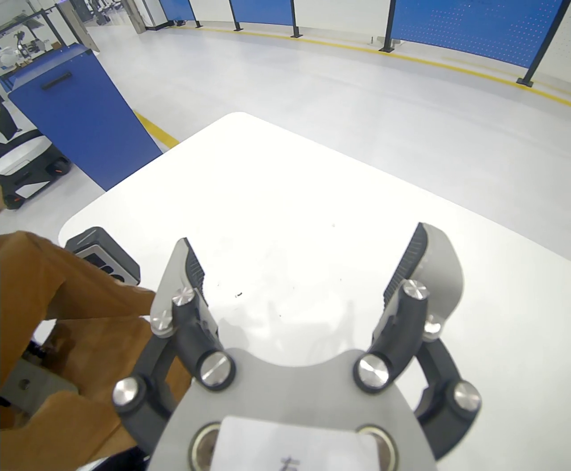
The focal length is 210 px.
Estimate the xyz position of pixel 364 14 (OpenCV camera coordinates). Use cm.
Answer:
(81.9, -244.4, 237.3)

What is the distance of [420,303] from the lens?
7.3 centimetres

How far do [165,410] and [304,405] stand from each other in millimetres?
47

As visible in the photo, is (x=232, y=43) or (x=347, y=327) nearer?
(x=347, y=327)

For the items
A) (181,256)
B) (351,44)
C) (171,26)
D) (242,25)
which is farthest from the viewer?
(171,26)

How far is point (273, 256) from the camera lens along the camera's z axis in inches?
15.10

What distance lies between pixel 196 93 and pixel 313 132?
155.7cm

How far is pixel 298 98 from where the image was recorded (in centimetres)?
204.1

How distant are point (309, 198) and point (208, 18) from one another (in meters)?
5.158

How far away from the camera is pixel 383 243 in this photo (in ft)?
1.242

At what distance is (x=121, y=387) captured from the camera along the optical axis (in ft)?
0.200

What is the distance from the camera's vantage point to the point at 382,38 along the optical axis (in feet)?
8.223

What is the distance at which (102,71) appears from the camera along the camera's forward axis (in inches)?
37.01

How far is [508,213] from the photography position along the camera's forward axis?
1.160m

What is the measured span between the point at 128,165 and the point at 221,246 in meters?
1.284

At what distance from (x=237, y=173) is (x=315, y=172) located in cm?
18.7

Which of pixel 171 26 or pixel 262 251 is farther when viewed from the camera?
pixel 171 26

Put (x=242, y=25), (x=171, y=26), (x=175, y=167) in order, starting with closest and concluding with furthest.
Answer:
1. (x=175, y=167)
2. (x=242, y=25)
3. (x=171, y=26)

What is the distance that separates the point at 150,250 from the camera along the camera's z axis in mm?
414

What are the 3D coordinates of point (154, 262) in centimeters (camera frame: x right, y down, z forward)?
(-26.3, 6.9, 39.9)

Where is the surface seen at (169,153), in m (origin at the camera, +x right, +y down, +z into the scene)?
(-0.347, -0.205, 0.590)

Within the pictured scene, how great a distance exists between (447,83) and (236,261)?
259.5 cm

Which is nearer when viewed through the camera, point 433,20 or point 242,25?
point 433,20
